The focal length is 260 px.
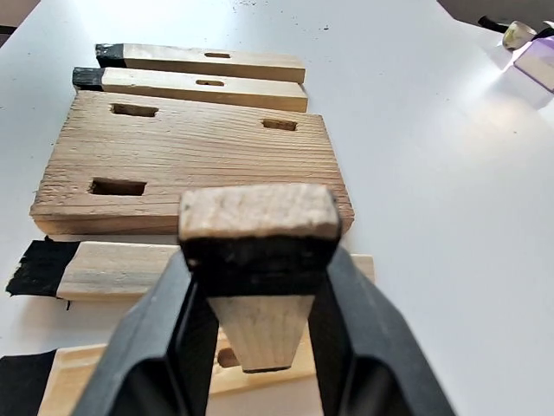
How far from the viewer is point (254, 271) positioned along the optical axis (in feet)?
0.21

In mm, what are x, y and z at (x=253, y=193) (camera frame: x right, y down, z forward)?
(-5, -7, 62)

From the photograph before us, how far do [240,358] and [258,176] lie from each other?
0.12 metres

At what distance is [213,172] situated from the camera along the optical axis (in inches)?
7.42

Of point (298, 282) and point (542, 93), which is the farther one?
point (542, 93)

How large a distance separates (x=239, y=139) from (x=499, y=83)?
52.8 centimetres

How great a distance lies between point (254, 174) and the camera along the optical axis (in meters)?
0.20

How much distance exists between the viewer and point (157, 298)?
0.07 metres

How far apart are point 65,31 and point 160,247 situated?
0.34 m

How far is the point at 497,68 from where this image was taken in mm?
493

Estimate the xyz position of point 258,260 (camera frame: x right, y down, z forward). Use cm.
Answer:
(-0.4, 0.9, 6.3)

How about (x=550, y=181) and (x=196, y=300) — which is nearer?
(x=196, y=300)

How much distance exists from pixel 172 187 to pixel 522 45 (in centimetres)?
79.8

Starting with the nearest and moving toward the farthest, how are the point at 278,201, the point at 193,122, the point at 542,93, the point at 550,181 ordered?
the point at 278,201 < the point at 193,122 < the point at 550,181 < the point at 542,93

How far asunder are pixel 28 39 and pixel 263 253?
0.42 metres

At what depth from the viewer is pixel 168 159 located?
18.7cm

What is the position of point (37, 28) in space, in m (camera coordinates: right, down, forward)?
(-0.282, -0.234, 0.304)

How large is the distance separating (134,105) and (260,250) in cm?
21.0

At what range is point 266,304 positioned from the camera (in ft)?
0.25

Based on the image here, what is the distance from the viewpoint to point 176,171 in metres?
0.18

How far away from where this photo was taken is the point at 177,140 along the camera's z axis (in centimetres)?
19.8

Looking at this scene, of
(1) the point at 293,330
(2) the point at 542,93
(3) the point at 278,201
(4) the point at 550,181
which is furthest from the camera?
(2) the point at 542,93
